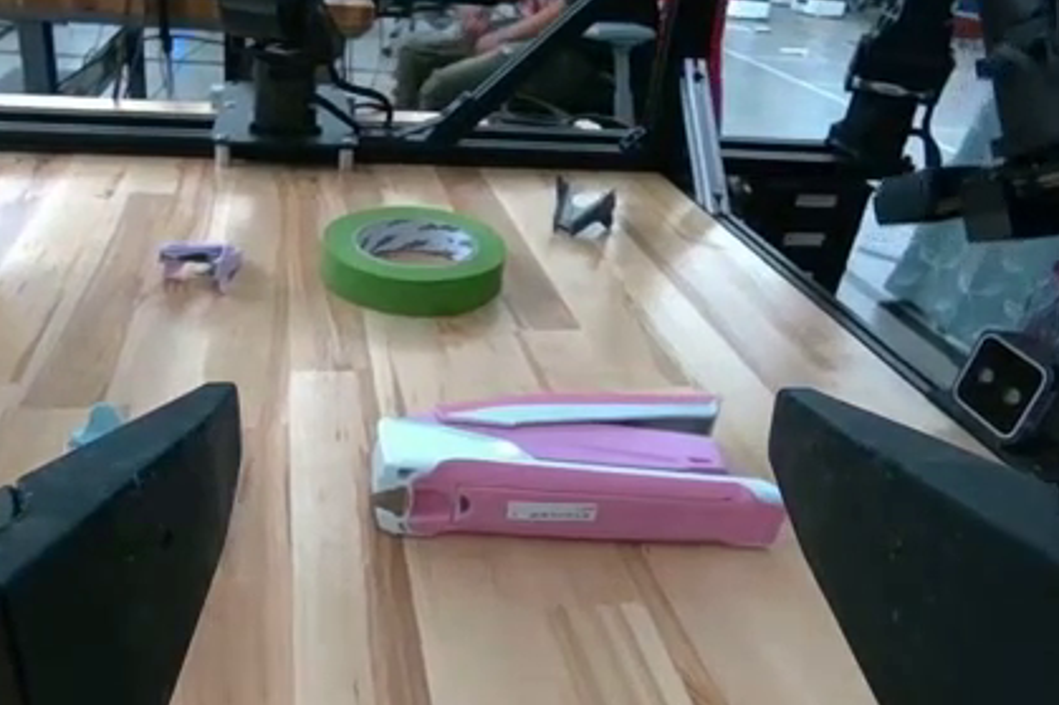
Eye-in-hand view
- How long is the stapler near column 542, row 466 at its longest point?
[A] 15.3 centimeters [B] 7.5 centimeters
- A
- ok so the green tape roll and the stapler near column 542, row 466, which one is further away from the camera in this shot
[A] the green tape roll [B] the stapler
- A
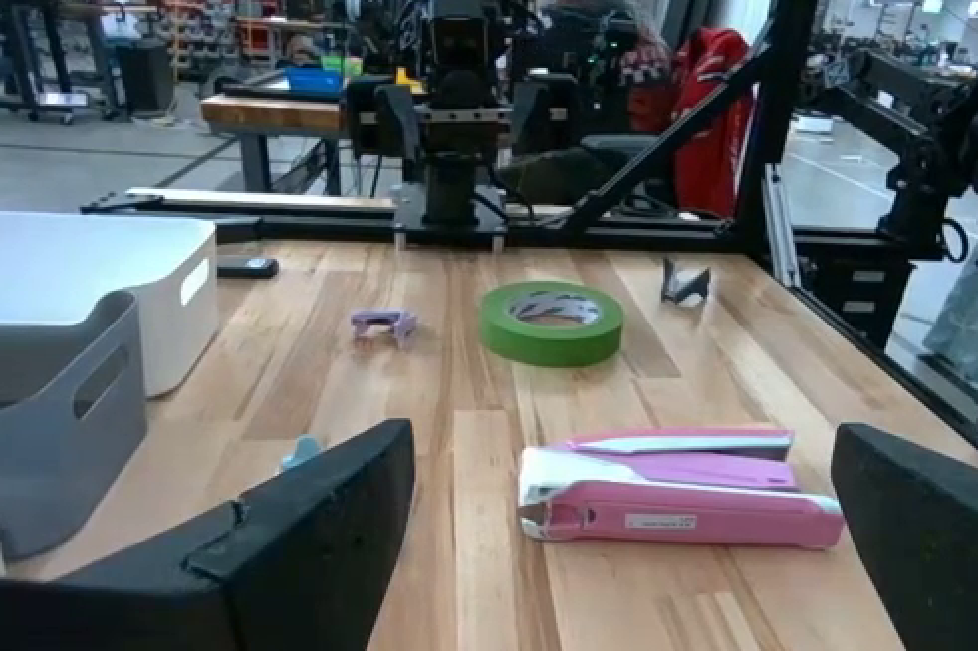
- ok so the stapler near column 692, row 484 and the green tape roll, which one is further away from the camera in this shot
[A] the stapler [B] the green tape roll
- B
